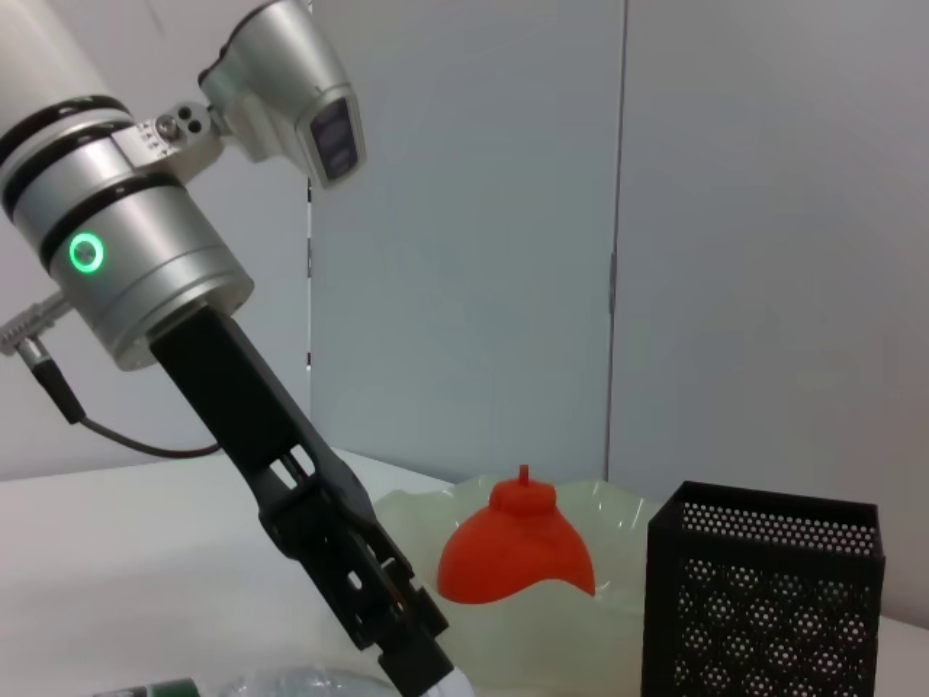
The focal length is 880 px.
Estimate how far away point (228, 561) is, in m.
0.582
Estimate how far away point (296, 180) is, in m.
0.944
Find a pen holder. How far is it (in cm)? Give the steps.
Position in the image: (765, 581)
Edges: (646, 588), (879, 599)
Apparent size = √((879 - 646)² + (599 - 588)²) = 233 px
Physical size ≈ 7.4 cm
Depth = focal length · physical size / apparent size = 880 · 7.4 / 233 = 27.9 cm
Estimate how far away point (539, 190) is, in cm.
73.7
